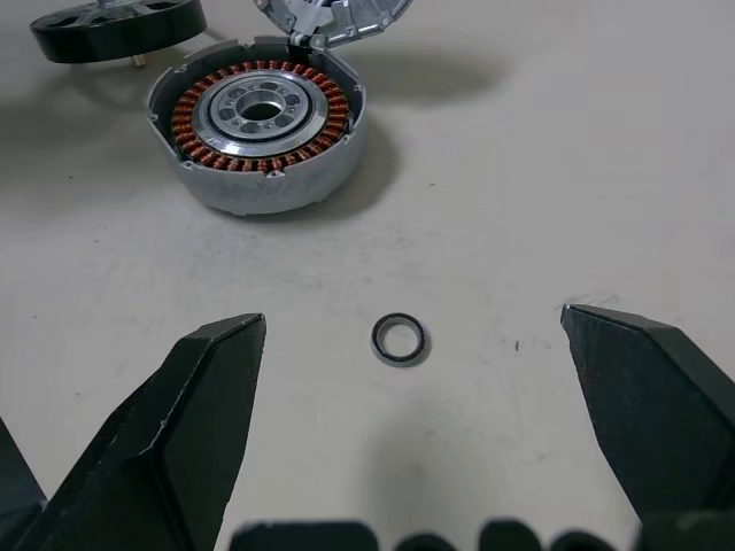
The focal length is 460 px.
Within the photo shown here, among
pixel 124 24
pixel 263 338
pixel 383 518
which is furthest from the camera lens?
pixel 124 24

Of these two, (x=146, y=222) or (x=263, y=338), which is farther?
(x=146, y=222)

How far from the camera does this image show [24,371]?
155 millimetres

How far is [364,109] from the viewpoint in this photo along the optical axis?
0.186 metres

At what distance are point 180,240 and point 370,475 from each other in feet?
0.384

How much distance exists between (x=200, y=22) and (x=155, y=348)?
169 mm

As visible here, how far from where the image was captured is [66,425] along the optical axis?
0.477ft

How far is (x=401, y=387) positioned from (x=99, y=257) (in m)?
0.129

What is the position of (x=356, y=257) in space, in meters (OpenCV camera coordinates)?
(-0.002, -0.008, 0.180)

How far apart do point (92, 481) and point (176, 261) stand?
0.444ft

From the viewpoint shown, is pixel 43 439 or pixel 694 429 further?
pixel 43 439

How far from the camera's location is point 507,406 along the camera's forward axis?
0.490ft

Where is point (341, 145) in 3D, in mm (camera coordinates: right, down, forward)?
(-8, -52, 179)

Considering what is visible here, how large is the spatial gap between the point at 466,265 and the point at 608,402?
3.89 inches

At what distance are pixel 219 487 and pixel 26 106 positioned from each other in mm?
243

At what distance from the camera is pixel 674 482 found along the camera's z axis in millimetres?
69

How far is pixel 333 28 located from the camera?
0.680 ft

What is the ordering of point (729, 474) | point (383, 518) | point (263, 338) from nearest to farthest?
point (729, 474) < point (263, 338) < point (383, 518)

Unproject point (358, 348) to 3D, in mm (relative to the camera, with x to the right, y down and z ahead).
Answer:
(-1, 25, 160)

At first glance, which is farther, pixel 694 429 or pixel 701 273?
pixel 701 273

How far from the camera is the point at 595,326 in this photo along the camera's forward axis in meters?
0.088

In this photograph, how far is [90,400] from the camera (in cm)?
15.0

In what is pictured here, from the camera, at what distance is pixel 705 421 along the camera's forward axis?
63 millimetres
